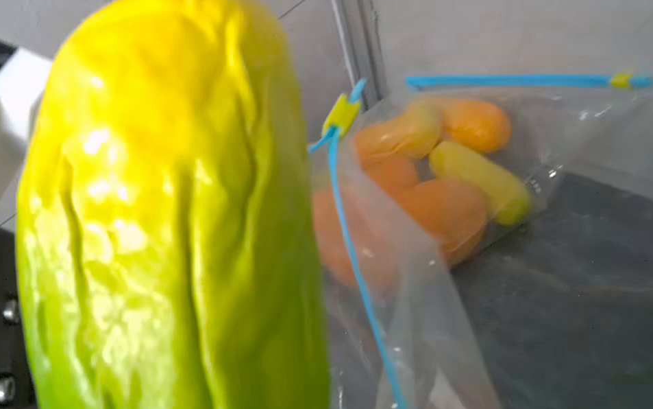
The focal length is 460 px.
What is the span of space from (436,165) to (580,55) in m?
0.146

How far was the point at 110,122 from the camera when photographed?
60mm

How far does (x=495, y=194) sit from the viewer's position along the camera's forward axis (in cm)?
48.1

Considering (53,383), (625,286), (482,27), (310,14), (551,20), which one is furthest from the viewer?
(310,14)

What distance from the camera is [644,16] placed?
1.475 ft

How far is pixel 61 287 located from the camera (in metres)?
0.058

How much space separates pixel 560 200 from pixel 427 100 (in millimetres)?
172

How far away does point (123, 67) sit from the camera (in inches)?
2.44

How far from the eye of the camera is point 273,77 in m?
0.073

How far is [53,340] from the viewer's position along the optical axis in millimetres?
58

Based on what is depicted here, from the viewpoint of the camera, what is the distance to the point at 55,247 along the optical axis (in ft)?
0.192

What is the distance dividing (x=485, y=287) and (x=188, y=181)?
0.446 meters

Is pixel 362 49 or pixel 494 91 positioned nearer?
pixel 494 91

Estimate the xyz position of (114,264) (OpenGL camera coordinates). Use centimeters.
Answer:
(-3.0, -0.8, -5.9)

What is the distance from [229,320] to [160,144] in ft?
0.081

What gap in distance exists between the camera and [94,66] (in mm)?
62

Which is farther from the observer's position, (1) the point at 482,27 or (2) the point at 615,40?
(1) the point at 482,27

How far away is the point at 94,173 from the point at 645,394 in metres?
0.430

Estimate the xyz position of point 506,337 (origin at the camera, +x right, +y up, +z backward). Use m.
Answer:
(0.137, -0.102, -0.437)

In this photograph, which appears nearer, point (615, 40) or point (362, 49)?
point (615, 40)

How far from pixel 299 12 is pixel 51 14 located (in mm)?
311

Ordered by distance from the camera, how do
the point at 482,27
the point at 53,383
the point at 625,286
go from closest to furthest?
the point at 53,383 → the point at 625,286 → the point at 482,27

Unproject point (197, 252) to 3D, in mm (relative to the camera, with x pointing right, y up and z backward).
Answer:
(-18, -6, -61)
